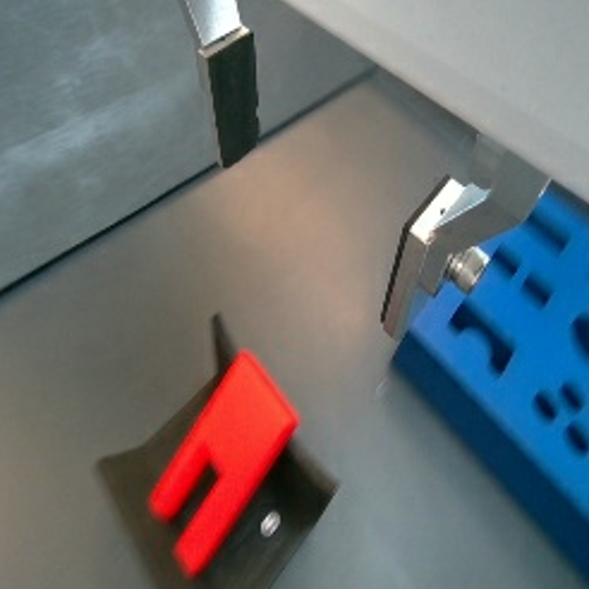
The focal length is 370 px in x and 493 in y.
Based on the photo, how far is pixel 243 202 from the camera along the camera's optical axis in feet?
1.36

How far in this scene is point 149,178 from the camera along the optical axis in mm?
388

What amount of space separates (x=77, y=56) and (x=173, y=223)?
0.476 ft

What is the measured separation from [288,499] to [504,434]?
16.7cm

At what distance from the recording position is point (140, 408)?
0.994 feet

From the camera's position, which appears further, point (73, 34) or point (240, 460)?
point (73, 34)

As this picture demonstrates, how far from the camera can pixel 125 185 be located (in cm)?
37.6

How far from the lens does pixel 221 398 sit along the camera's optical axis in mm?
245

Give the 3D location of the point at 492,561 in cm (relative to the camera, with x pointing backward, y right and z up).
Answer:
(-28.4, 15.1, -15.3)

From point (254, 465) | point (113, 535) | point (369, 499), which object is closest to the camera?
point (254, 465)

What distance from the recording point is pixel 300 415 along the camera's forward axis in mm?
317

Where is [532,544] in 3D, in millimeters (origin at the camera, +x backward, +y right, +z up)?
(-292, 187, -148)

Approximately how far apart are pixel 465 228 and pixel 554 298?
311 millimetres

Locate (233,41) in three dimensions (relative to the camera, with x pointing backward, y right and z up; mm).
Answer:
(-140, -23, 72)

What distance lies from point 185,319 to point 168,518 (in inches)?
5.22

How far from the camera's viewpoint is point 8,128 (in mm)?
324

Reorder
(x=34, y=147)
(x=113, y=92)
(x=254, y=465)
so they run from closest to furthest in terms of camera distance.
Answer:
(x=254, y=465)
(x=34, y=147)
(x=113, y=92)

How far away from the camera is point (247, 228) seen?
0.40m

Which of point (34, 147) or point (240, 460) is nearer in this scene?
point (240, 460)

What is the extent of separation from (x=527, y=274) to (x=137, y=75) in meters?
0.41

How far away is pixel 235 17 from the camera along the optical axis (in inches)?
5.48

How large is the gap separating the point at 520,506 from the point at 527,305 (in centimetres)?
12.9
